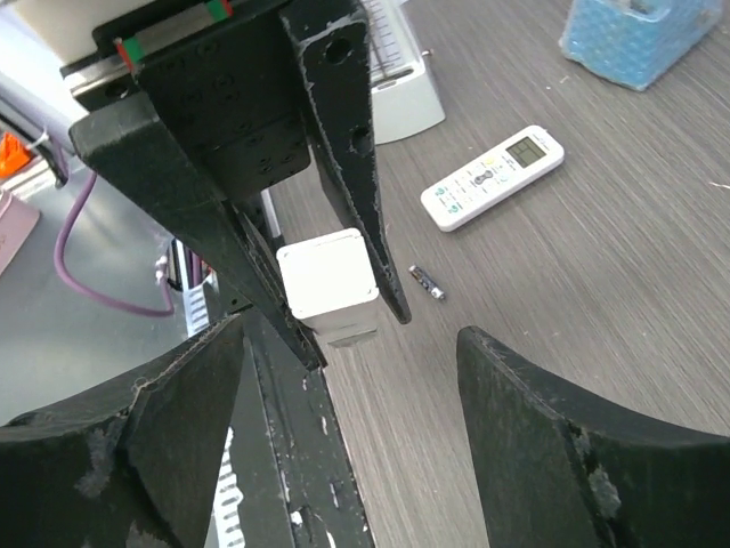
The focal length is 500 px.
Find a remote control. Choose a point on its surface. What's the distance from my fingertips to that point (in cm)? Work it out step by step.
Where the fingertips would meet: at (347, 331), depth ≈ 14.9 cm
Remote control: at (524, 156), depth ≈ 45.1 cm
Forward = object depth - fingertip depth = 45.1 - 14.9 = 30.2 cm
Right of the fingertips ≈ 15.6 cm
Down from the fingertips ≈ -12.6 cm
Distance = sqrt(forward^2 + right^2 + down^2) = sqrt(30.2^2 + 15.6^2 + (-12.6)^2) = 36.3 cm
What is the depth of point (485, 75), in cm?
53.8
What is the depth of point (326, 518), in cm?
38.9
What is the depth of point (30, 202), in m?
0.72
